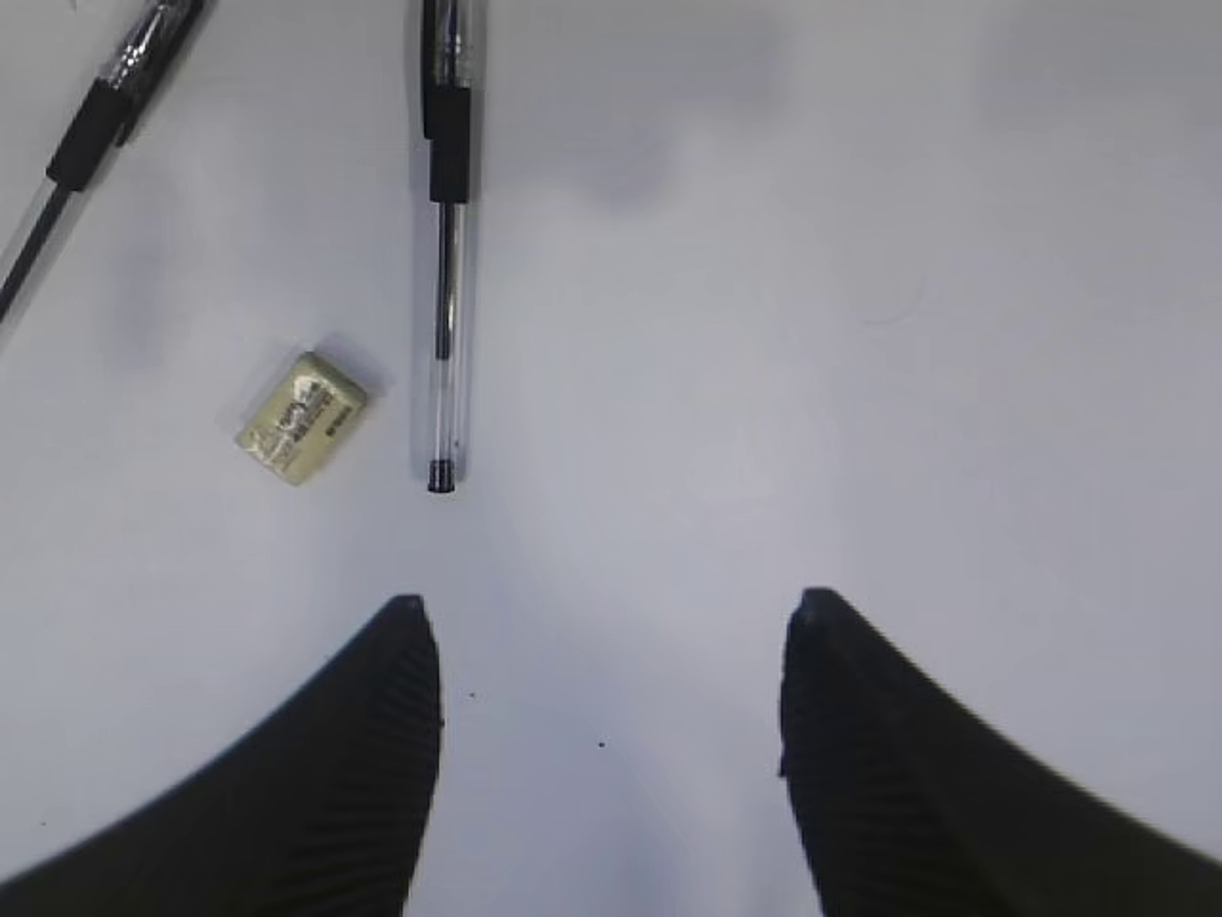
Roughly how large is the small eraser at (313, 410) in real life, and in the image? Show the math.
Physical size: about 3.4 cm
Endpoints: (268, 467), (343, 373)
Size in the image = sqrt((343 - 268)^2 + (467 - 373)^2) = 120 px
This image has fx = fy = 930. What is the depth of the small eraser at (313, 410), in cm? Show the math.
Distance from the camera = focal length * physical size / size in the image = 930 * 3.4 / 120 = 26.4 cm
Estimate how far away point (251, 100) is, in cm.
25.5
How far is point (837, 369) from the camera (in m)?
0.27
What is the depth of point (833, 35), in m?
0.25
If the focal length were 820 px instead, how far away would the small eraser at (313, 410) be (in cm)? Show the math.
Distance from the camera = focal length * physical size / size in the image = 820 * 3.4 / 120 = 23.2 cm
